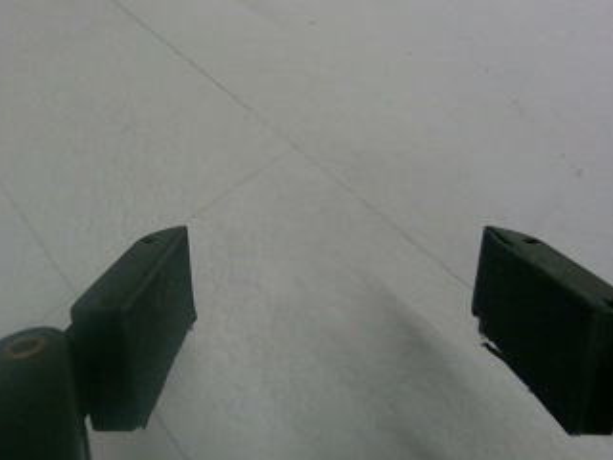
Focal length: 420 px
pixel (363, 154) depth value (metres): 0.166
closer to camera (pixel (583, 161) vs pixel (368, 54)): pixel (583, 161)
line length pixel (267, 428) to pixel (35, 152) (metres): 0.136
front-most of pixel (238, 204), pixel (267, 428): pixel (267, 428)
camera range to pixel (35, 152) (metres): 0.160
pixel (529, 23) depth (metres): 0.218
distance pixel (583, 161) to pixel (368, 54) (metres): 0.104
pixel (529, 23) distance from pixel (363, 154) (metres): 0.132
